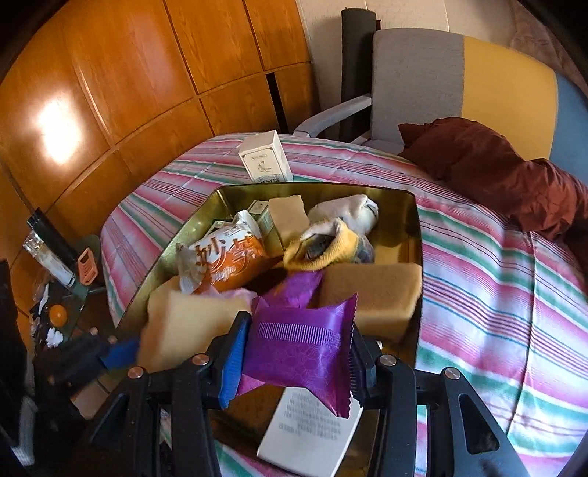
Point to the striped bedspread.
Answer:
(496, 279)

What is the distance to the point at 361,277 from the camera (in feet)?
0.533

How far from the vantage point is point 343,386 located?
80 mm

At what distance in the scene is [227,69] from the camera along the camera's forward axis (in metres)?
0.689

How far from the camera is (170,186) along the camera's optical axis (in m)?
0.501

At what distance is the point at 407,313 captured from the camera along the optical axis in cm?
13.4

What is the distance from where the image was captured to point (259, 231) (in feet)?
0.790

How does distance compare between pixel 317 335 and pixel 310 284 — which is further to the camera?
pixel 310 284

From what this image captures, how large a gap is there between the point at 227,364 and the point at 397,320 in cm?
11.2

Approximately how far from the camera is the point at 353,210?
0.223 meters

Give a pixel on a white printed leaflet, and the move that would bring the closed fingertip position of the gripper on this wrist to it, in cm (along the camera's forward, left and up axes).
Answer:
[308,429], offset (-2.5, -0.8, -6.5)

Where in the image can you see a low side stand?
(82,290)

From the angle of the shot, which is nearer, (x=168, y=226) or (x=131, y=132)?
(x=168, y=226)

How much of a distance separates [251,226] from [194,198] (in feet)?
0.838

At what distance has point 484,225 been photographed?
0.227 metres

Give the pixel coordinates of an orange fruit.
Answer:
(58, 314)

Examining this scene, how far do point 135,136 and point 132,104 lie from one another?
128mm

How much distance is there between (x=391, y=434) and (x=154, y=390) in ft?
0.257

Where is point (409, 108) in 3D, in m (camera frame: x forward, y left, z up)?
(0.635, -0.443, 0.567)

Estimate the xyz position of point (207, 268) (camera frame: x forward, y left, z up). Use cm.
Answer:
(19.9, 7.9, -1.1)

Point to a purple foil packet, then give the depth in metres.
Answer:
(301,345), 0.089 metres

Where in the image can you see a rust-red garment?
(496,172)

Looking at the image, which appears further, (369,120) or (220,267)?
(369,120)
